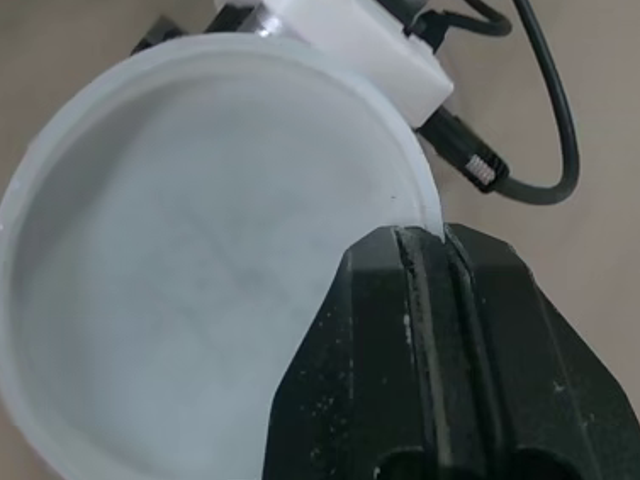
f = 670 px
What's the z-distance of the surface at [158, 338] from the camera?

10.5 cm

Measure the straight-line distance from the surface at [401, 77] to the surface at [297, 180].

5.9 cm

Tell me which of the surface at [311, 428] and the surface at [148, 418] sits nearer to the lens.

The surface at [311, 428]

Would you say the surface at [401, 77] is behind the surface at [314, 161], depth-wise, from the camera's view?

Yes

